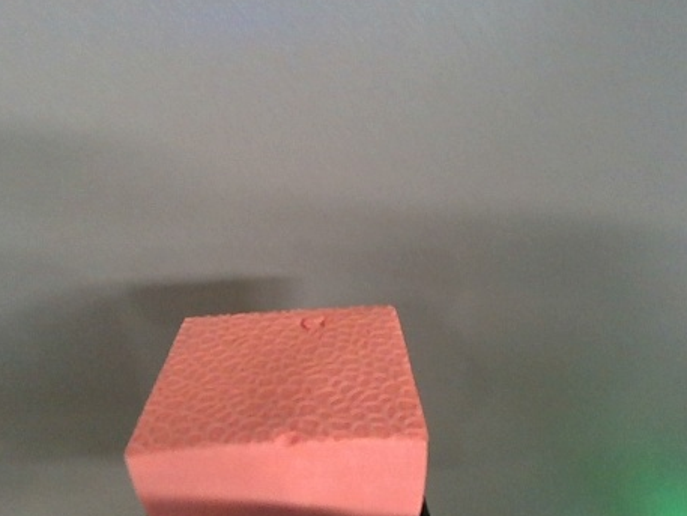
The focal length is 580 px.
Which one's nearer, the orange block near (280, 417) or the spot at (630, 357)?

the orange block near (280, 417)

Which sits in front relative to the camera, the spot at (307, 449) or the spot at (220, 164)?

the spot at (307, 449)

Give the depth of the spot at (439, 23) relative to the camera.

203 mm

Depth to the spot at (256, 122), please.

204 mm

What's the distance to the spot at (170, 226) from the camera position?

210 mm

